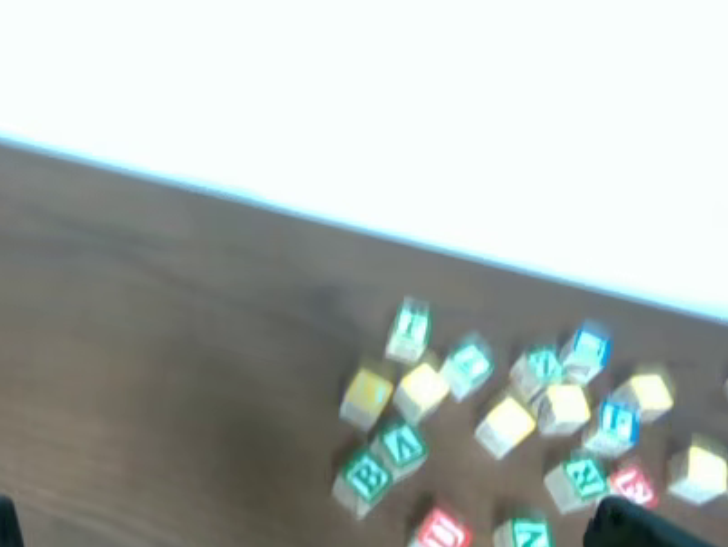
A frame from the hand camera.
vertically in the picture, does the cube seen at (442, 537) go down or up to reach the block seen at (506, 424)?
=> up
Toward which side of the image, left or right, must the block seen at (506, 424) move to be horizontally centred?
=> left
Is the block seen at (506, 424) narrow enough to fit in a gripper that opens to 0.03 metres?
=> No.
